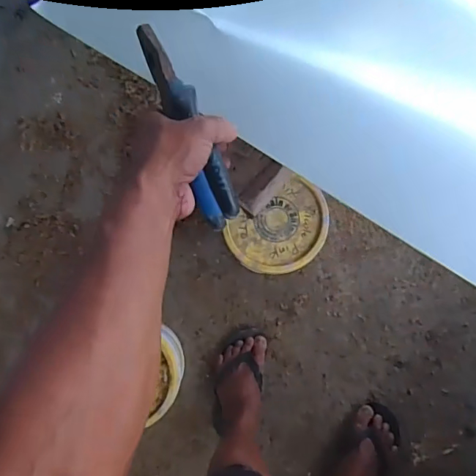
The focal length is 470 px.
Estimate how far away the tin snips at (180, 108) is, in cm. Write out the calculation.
Edge pixels: (148, 24), (222, 227)
Real size ≈ 19.8 cm
Size in the image = √((222 - 148)² + (227 - 24)²) = 216 px
Depth = focal length · real size / size in the image = 470 · 19.8 / 216 = 43.1 cm
